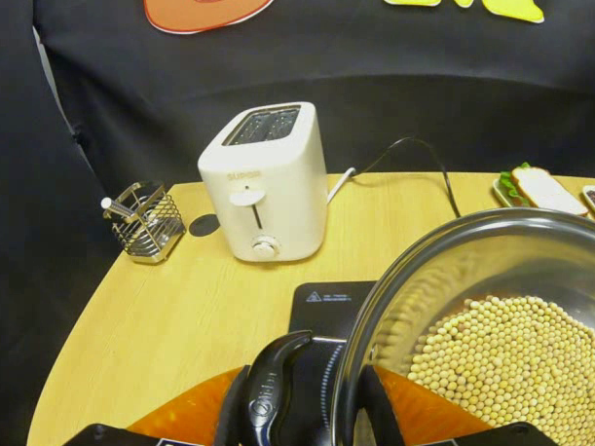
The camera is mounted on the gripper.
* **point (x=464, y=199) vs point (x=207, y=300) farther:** Point (x=464, y=199).
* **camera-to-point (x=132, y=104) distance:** 51 cm.
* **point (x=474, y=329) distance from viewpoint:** 17 cm.
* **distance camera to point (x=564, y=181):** 42 cm.
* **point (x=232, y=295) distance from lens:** 33 cm.
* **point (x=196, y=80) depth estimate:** 49 cm.
